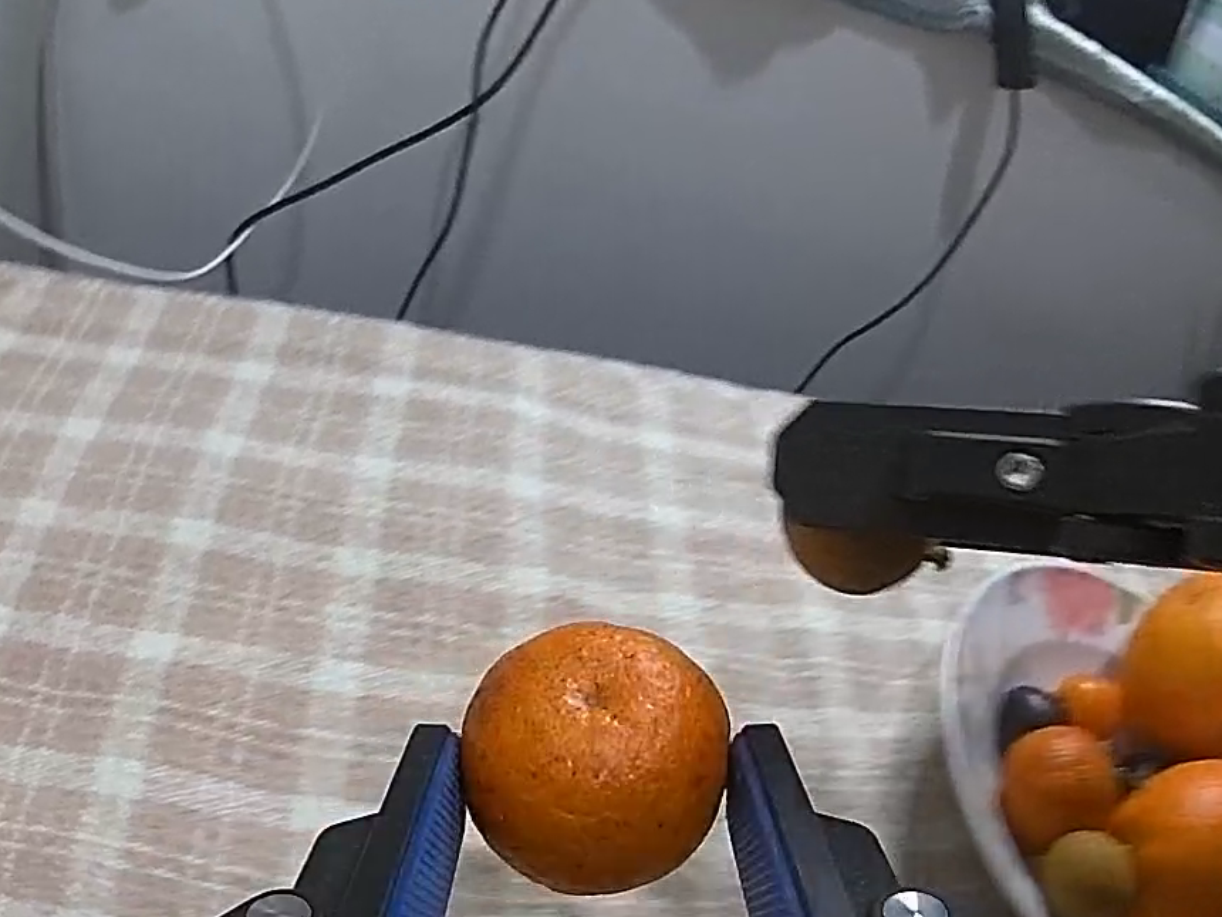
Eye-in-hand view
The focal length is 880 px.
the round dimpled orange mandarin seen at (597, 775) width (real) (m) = 0.04
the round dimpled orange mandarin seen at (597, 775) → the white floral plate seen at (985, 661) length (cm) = 19
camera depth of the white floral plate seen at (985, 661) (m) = 0.25
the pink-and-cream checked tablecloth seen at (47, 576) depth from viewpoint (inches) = 8
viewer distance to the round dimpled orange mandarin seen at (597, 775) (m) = 0.11
